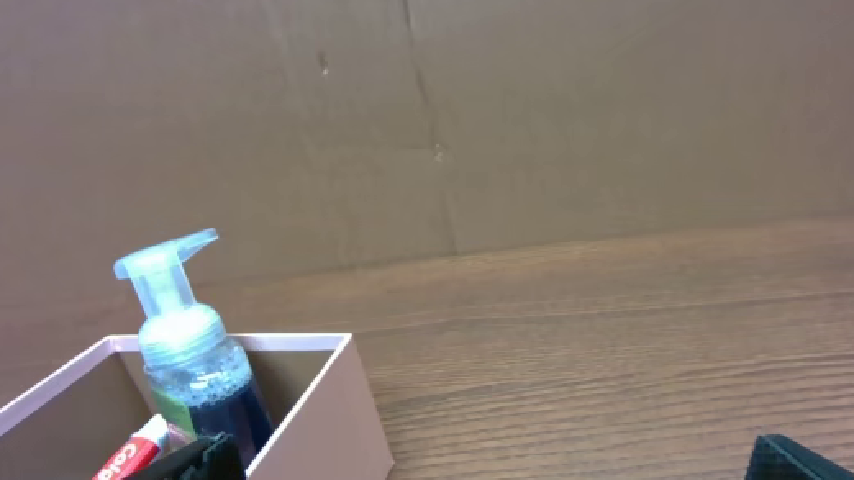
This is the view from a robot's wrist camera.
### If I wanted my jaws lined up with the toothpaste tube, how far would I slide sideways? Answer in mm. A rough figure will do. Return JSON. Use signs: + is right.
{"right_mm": -216}

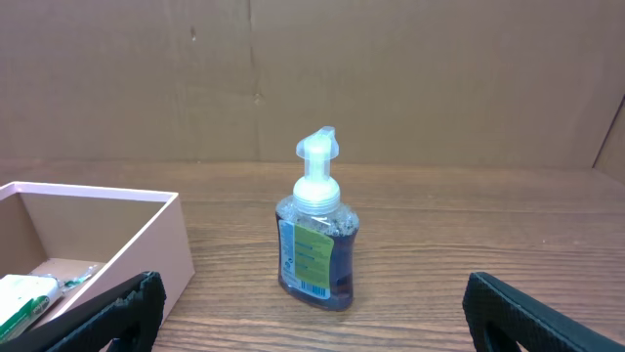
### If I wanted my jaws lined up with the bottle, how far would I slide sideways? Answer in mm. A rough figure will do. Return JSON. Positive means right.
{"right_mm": 6}

